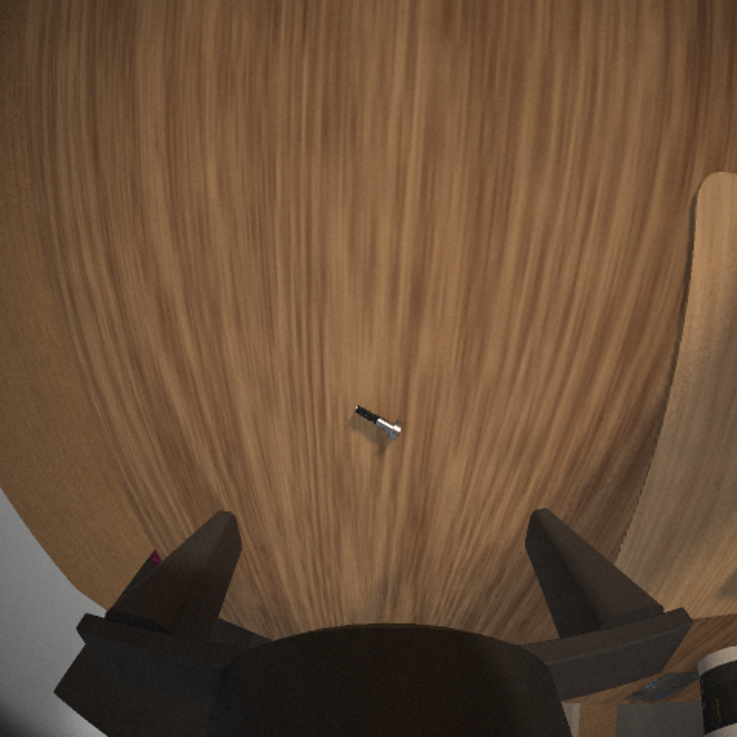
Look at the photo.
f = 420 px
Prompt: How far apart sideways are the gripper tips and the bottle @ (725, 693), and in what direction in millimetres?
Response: right: 281 mm

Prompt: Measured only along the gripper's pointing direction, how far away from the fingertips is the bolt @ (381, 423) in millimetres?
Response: 72 mm

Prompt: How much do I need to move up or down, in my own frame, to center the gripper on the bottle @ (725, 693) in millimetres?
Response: down: 238 mm

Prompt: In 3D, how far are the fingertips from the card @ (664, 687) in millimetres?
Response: 431 mm

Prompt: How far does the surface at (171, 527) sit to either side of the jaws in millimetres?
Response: left: 188 mm

